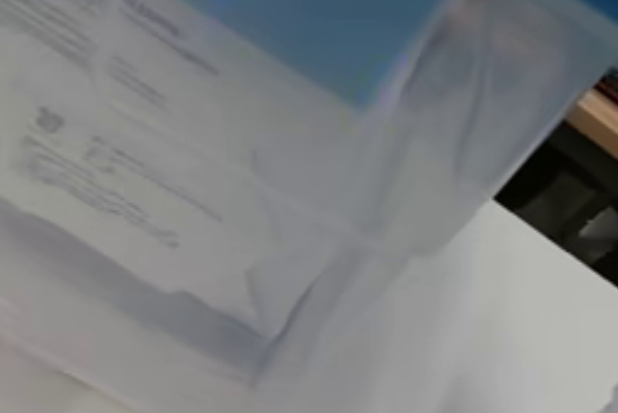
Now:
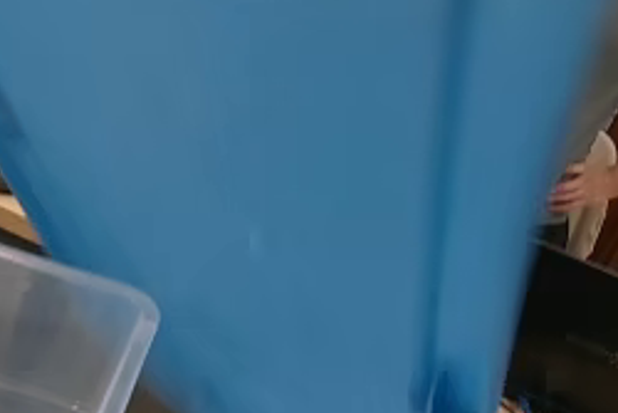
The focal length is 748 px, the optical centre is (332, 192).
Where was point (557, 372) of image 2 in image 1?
out of view
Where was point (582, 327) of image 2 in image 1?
out of view
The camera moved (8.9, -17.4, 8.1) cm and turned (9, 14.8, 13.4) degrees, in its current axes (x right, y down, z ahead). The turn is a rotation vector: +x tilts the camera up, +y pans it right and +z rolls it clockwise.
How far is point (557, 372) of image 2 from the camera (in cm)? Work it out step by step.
In image 1: out of view, so can't triangulate
Depth ≈ 101.2 cm
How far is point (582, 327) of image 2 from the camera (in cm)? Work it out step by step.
In image 1: out of view, so can't triangulate
Depth ≈ 96.4 cm
